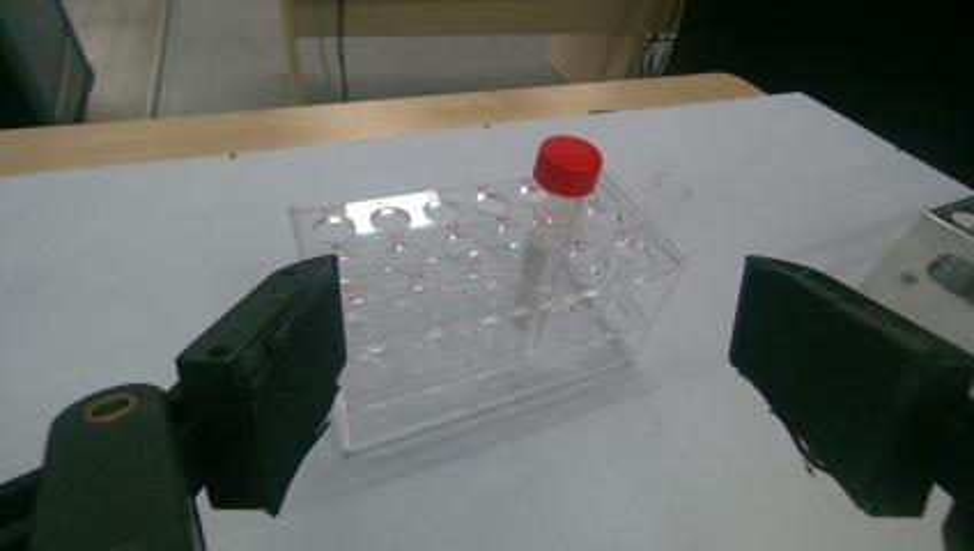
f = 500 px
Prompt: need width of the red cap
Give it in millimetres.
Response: 20 millimeters.

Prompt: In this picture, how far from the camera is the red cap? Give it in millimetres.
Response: 159 millimeters.

